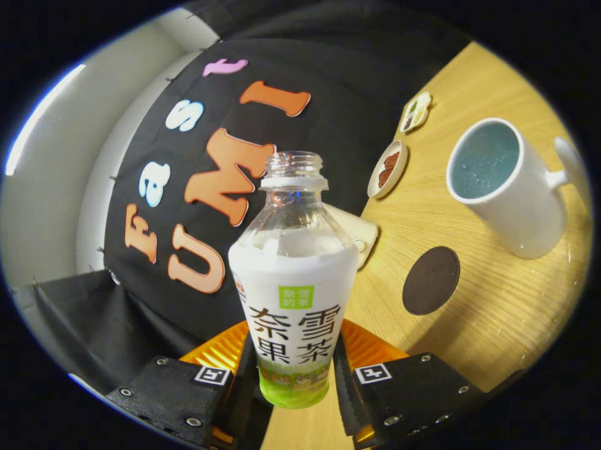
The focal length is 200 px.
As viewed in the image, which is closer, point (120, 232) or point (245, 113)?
point (245, 113)

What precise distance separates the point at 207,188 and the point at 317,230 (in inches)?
29.28

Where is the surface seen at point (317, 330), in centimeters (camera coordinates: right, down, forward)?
(0.8, 5.5, 8.1)

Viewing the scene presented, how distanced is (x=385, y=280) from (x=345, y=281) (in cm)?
25.3

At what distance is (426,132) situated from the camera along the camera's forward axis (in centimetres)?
39.1

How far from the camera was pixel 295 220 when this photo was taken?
0.273 feet

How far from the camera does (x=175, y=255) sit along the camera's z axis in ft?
2.54

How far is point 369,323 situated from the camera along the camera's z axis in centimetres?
25.5

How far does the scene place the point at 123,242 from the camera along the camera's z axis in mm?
847

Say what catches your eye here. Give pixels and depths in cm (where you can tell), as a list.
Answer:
- table (489,325)
- coaster (430,280): 19.2 cm
- bottle (292,275): 7.1 cm
- cup (505,184)

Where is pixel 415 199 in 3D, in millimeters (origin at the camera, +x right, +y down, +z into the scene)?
(212, -56, 336)

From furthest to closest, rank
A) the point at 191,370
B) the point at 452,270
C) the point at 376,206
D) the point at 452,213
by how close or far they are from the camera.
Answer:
the point at 376,206 > the point at 452,213 > the point at 452,270 > the point at 191,370

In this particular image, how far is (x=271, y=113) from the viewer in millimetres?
675

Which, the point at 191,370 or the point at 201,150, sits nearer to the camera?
the point at 191,370

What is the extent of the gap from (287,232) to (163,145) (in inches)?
41.12

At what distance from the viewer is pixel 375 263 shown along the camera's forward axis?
1.197 ft

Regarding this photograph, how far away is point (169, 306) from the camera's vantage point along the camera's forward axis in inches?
31.44

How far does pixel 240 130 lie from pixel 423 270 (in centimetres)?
77.7
